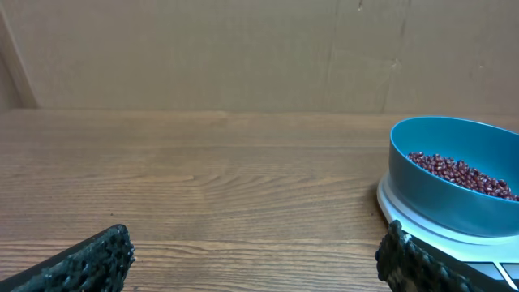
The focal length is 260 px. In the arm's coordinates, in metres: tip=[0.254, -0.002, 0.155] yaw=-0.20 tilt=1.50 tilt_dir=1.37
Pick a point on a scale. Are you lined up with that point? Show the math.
Scale: pixel (489, 254)
Spot straight below the gripper: below the image
Error right in the image ≈ 0.231 m
Error up in the image ≈ 0.104 m
Image right, in the arm's axes = (cos(yaw), sin(yaw)) = (cos(-0.20), sin(-0.20)) = (0.980, -0.199)
Image up, in the arm's axes = (-sin(yaw), cos(yaw)) = (0.199, 0.980)
Move = error right * image right + error up * image up = 0.231 * (0.980, -0.199) + 0.104 * (0.199, 0.980) = (0.247, 0.056) m
Target = tip + move = (0.254, -0.002) + (0.247, 0.056) = (0.501, 0.054) m
Distance to move = sqrt(0.247^2 + 0.056^2) = 0.253 m
Lined up (within 0.02 m)? 0.253 >= 0.02, so no
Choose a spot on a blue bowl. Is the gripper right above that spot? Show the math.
Blue bowl: pixel (478, 214)
Spot straight below the gripper: below the image
Error right in the image ≈ 0.196 m
Error up in the image ≈ 0.104 m
Image right, in the arm's axes = (cos(yaw), sin(yaw)) = (cos(-0.20), sin(-0.20)) = (0.980, -0.199)
Image up, in the arm's axes = (-sin(yaw), cos(yaw)) = (0.199, 0.980)
Move = error right * image right + error up * image up = 0.196 * (0.980, -0.199) + 0.104 * (0.199, 0.980) = (0.213, 0.063) m
Target = tip + move = (0.254, -0.002) + (0.213, 0.063) = (0.467, 0.061) m
Distance to move = sqrt(0.213^2 + 0.063^2) = 0.222 m
Lined up (within 0.02 m)? 0.222 >= 0.02, so no
